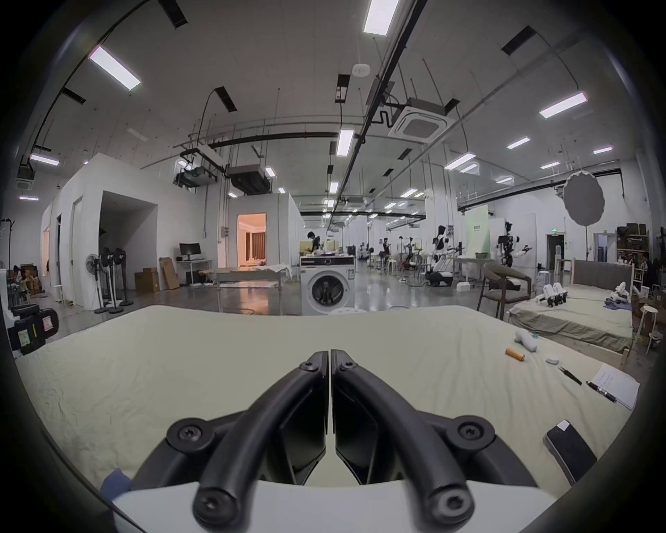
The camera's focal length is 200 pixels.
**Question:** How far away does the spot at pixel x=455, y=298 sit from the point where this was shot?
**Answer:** about 3.37 meters

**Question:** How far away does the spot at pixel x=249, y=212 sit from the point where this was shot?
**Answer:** about 6.68 meters

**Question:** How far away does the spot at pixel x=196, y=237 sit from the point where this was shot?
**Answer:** about 5.66 meters

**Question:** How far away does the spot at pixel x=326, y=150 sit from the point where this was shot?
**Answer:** about 7.40 meters

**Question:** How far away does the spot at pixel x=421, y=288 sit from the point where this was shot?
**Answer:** about 4.50 meters

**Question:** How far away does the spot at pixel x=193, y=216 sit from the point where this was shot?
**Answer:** about 5.48 meters

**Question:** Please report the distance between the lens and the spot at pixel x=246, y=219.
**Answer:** about 6.96 meters

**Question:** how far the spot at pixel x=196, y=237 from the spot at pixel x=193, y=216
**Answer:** about 0.74 meters

